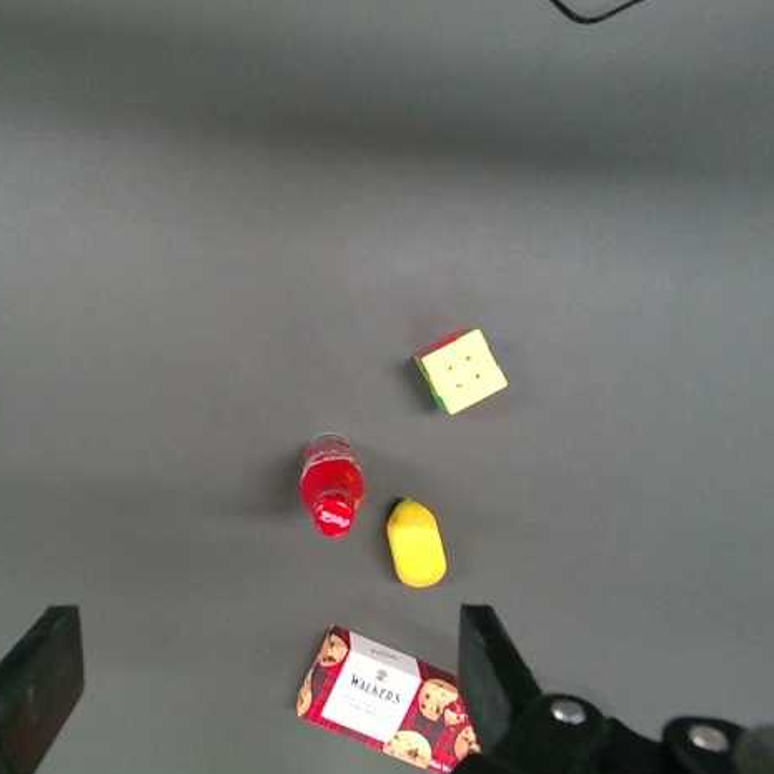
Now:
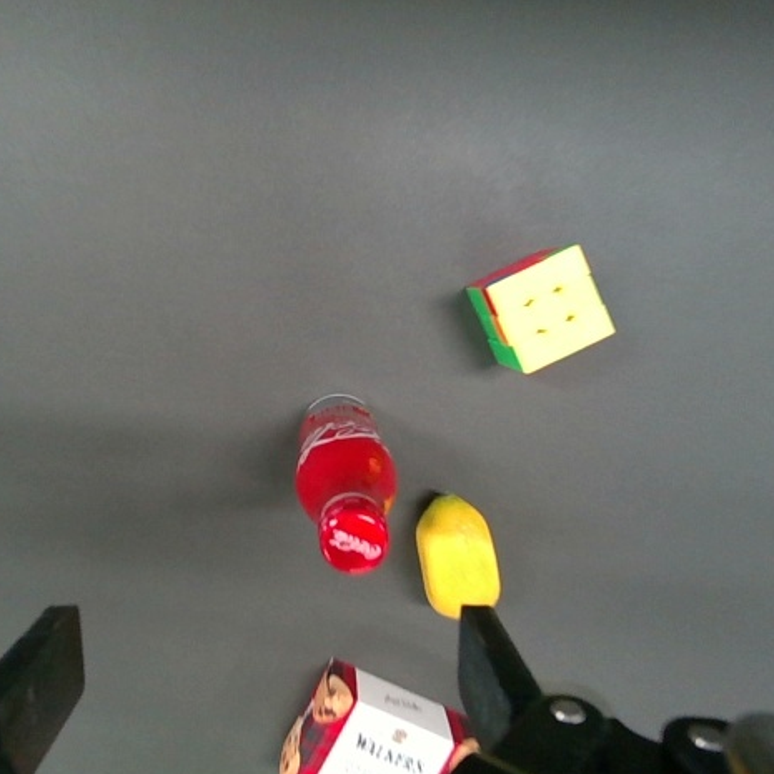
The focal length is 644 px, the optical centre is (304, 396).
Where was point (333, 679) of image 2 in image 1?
[333, 637]
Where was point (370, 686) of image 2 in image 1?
[360, 642]
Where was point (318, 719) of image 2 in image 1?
[323, 665]
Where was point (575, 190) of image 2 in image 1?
[482, 288]
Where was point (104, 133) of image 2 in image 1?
[163, 263]
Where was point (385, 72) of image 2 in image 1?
[350, 216]
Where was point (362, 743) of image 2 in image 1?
[355, 681]
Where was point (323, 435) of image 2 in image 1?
[316, 459]
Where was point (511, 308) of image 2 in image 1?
[438, 371]
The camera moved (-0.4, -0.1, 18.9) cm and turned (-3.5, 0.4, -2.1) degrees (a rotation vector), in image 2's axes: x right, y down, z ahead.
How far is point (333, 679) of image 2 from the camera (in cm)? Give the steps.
In image 1: (333, 637)
Lens distortion: small
With the camera's turn undone = (333, 637) rotated by (3.5, -0.4, 2.1) degrees = (320, 594)
Disparity in y = 594 − 679 = -85 px
Pixels from centre = 594 − 396 = 198 px
Depth = (focal length × move down − pixels from centre × move ahead) / disparity = (644 × (-0.1) − 198 × 18.9) / (-85) = (-64.4 − 3742.2) / (-85) = -3806.6 / (-85) = 44.8 cm
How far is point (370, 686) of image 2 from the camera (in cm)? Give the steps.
In image 1: (360, 642)
Lens distortion: small
With the camera's turn undone = (360, 642) rotated by (3.5, -0.4, 2.1) degrees = (346, 600)
Disparity in y = 600 − 686 = -86 px
Pixels from centre = 600 − 396 = 204 px
Depth = (focal length × move down − pixels from centre × move ahead) / disparity = (644 × (-0.1) − 204 × 18.9) / (-86) = (-64.4 − 3855.6) / (-86) = -3920 / (-86) = 45.6 cm
